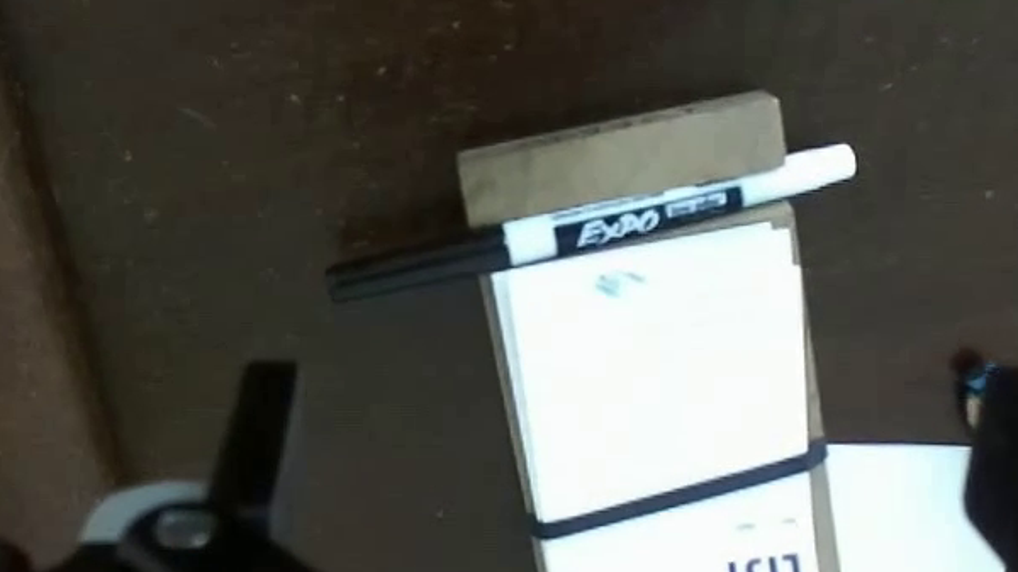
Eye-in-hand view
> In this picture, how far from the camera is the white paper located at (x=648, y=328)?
Approximately 316 mm.
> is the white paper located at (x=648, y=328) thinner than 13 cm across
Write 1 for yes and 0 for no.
1
